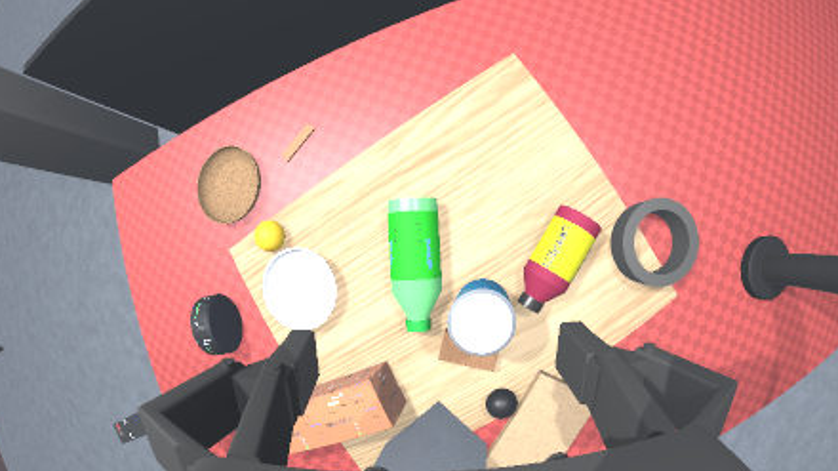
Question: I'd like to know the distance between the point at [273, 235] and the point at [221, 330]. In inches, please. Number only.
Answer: 6.0

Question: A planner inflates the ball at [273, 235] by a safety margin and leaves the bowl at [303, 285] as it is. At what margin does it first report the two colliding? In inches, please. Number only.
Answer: 0.3

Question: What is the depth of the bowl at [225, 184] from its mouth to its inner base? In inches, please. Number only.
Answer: 1.0

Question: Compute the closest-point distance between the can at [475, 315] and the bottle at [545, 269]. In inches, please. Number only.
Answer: 0.3

